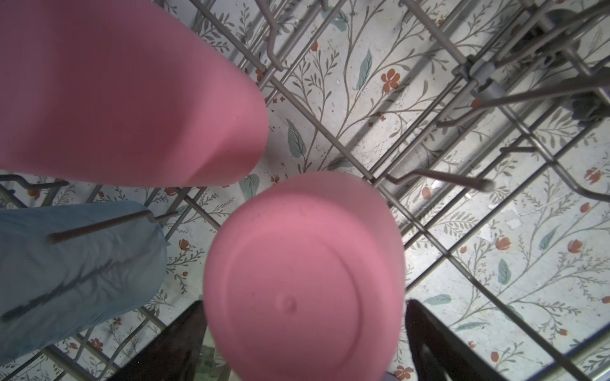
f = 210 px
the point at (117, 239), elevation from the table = 7 centimetres
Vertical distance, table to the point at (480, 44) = 0 centimetres
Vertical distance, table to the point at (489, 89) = 4 centimetres
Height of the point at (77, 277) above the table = 10 centimetres
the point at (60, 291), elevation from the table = 10 centimetres
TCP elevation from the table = 11 centimetres
